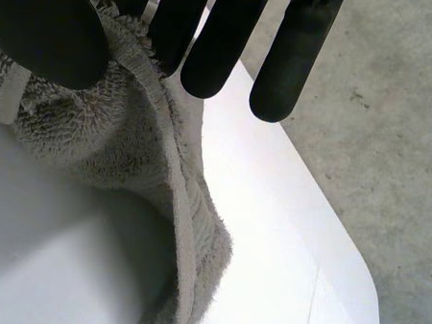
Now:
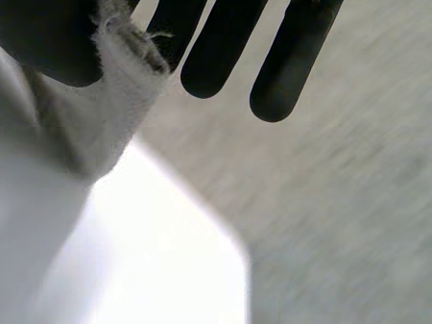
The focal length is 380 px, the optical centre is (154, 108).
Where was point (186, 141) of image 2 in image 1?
[361, 131]
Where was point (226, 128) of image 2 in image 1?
[419, 129]
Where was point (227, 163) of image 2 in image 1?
[404, 169]
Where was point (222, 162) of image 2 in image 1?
[399, 165]
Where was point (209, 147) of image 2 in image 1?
[389, 145]
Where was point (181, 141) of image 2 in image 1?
[355, 129]
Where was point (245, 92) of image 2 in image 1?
out of view
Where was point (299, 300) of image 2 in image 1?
out of view
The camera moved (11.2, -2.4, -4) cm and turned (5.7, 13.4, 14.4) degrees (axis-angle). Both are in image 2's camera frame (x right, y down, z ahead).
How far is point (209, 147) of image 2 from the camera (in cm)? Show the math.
Same point in image 1: (389, 145)
Lens distortion: small
Without the rotation = (389, 145) rotated by (-5.7, -13.4, -14.4) degrees = (288, 134)
Shift in x = 288 − 209 = 79 px
Pixels from centre = 288 − 154 = 134 px
Depth = (focal length × move right − pixels from centre × move ahead) / shift = (380 × 11.2 − 134 × (-4)) / 79 = (4256 − (-536)) / 79 = 4792 / 79 = 60.7 cm
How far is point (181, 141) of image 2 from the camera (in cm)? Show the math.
Same point in image 1: (355, 129)
Lens distortion: small
Without the rotation = (355, 129) rotated by (-5.7, -13.4, -14.4) degrees = (257, 127)
Shift in x = 257 − 181 = 76 px
Pixels from centre = 257 − 154 = 103 px
Depth = (focal length × move right − pixels from centre × move ahead) / shift = (380 × 11.2 − 103 × (-4)) / 76 = (4256 − (-412)) / 76 = 4668 / 76 = 61.4 cm
